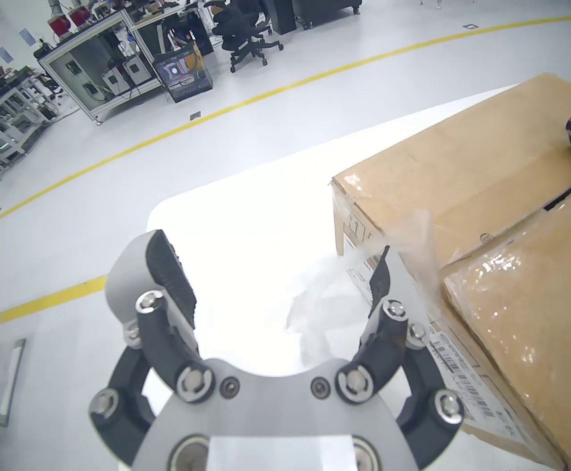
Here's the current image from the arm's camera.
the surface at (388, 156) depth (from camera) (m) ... 0.20
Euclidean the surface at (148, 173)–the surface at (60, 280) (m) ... 0.98
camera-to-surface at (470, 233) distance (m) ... 0.15
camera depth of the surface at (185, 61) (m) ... 2.13
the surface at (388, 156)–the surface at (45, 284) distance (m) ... 2.07
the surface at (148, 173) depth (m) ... 1.72
